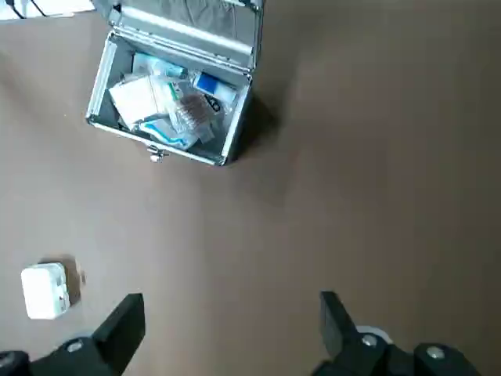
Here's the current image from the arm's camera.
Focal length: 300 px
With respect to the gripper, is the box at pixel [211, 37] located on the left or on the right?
left
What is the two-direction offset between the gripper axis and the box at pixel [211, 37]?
56 mm to the left, 257 mm up
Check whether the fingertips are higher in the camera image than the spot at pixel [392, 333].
yes
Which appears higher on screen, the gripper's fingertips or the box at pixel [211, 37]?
the box at pixel [211, 37]
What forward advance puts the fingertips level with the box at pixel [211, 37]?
355 mm
